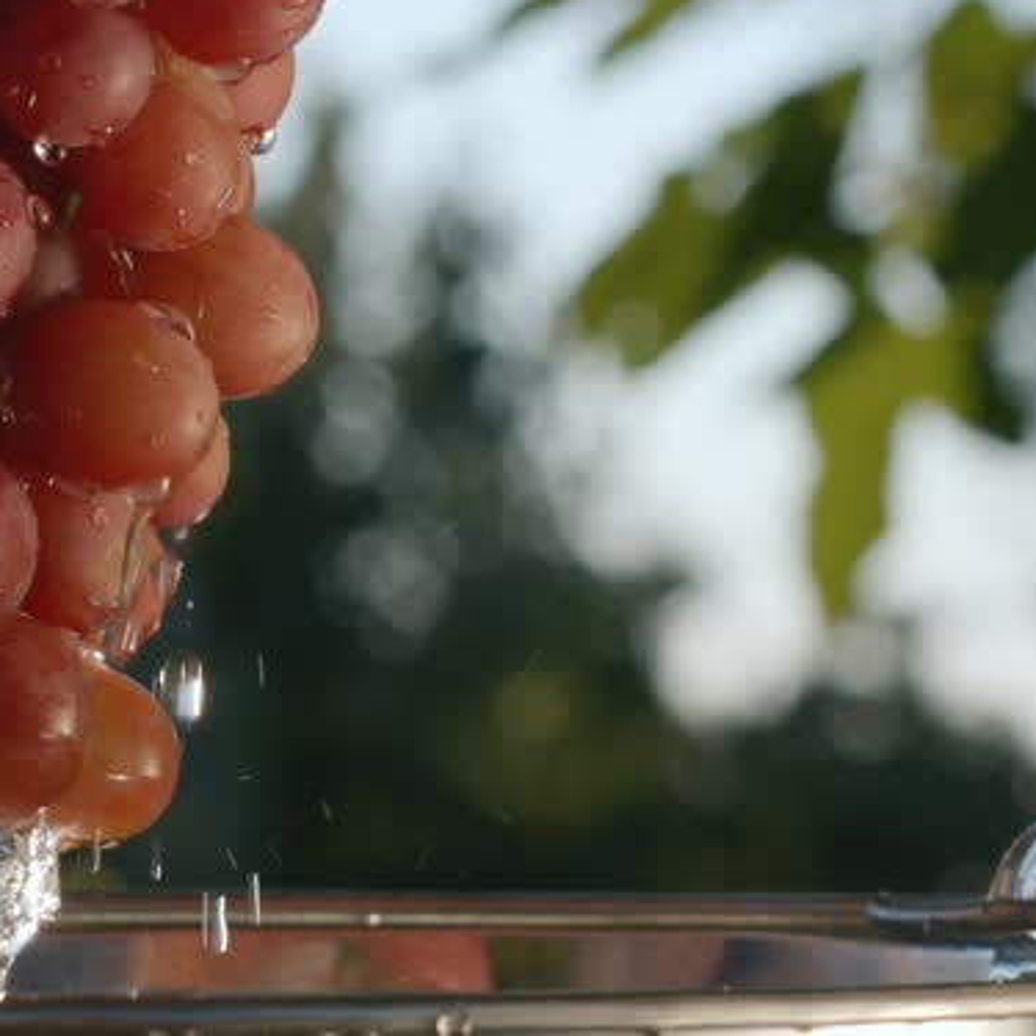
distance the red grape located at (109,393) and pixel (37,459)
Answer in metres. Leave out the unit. 0.013
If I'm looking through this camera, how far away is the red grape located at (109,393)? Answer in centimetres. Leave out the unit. 49.0
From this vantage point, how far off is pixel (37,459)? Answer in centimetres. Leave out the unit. 49.6
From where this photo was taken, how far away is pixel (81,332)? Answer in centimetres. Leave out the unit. 49.3
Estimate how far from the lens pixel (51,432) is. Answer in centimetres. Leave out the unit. 49.2
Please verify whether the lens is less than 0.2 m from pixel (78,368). No
